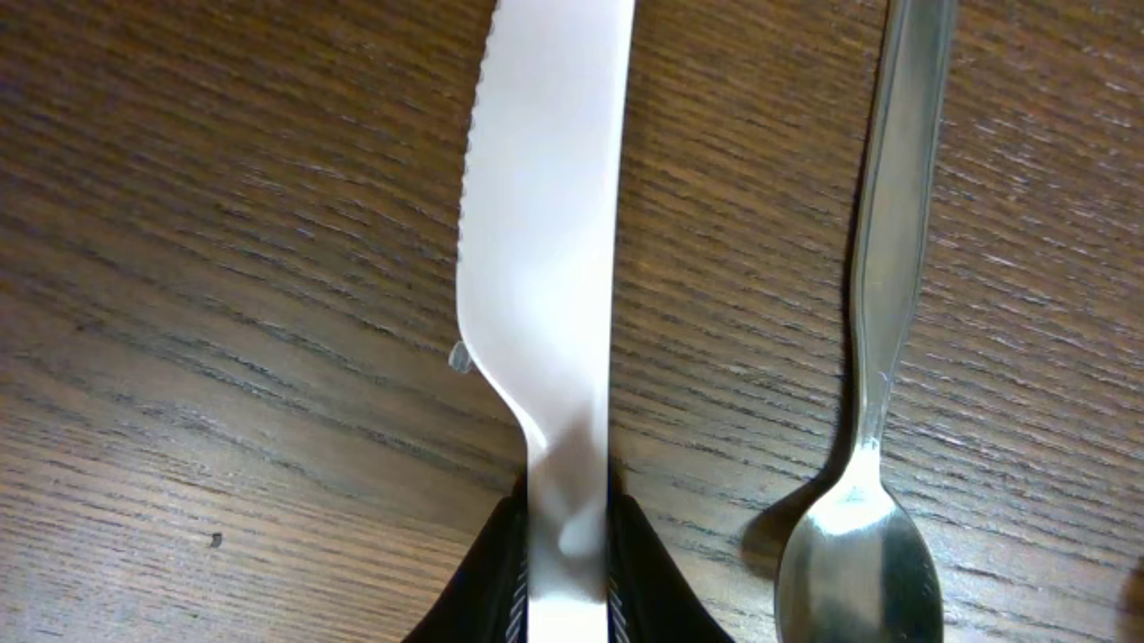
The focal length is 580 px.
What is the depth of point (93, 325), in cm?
8.7
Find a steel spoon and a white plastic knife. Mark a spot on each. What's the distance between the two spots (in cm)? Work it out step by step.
Steel spoon: pixel (860, 592), depth ≈ 9.8 cm
White plastic knife: pixel (542, 159), depth ≈ 8.0 cm
Difference across the image ≈ 8.7 cm
Depth difference = 9.8 - 8.0 = 1.8 cm
Straight-line distance = √(difference across the image² + depth difference²) = √(8.7² + 1.8²) = 8.9 cm
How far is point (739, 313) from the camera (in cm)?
8.7
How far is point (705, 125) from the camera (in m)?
0.08
